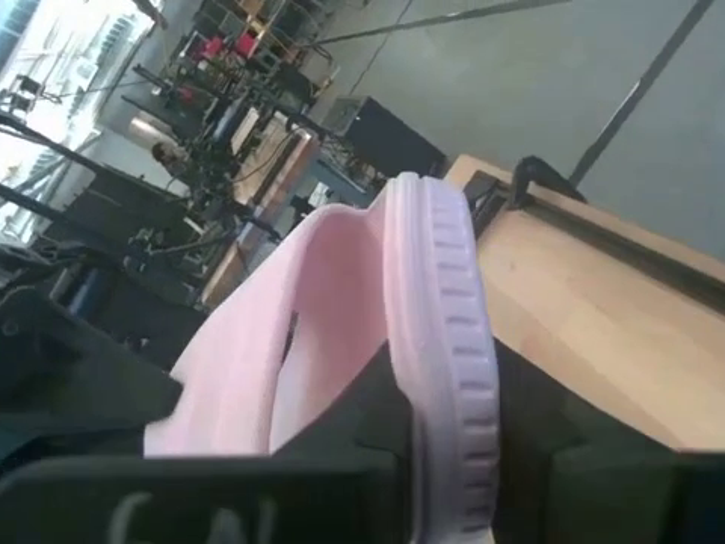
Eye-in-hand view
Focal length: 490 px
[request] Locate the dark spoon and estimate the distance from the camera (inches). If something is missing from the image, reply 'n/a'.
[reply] n/a
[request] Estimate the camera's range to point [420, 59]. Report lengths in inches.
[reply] 156.4 inches
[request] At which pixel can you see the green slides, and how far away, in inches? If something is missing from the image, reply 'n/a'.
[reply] n/a
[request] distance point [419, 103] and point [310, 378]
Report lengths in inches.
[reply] 146.8 inches
